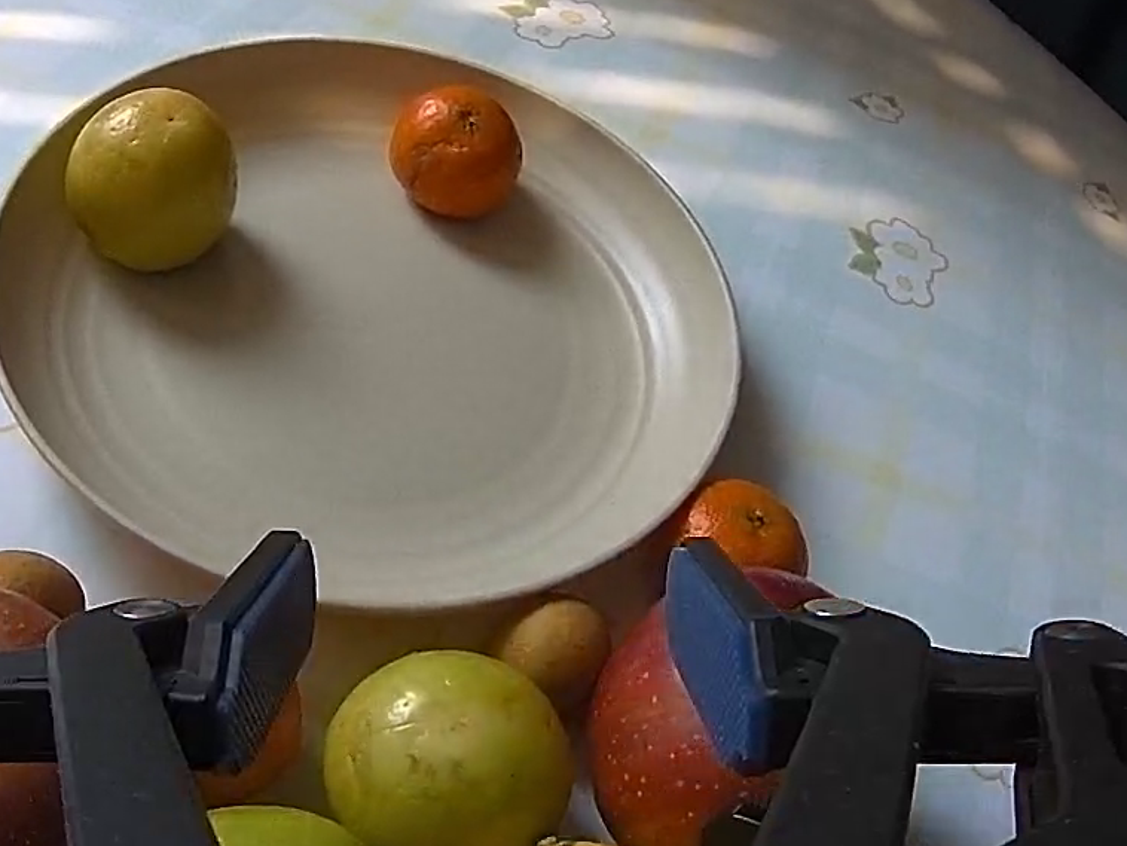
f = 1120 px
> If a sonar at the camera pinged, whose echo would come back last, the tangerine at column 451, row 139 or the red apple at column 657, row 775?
The tangerine
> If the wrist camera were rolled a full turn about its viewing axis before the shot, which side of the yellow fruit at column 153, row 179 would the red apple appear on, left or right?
Right
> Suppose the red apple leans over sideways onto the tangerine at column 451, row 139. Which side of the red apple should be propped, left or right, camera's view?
Left
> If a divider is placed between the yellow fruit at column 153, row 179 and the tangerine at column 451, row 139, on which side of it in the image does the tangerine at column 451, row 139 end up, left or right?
Right
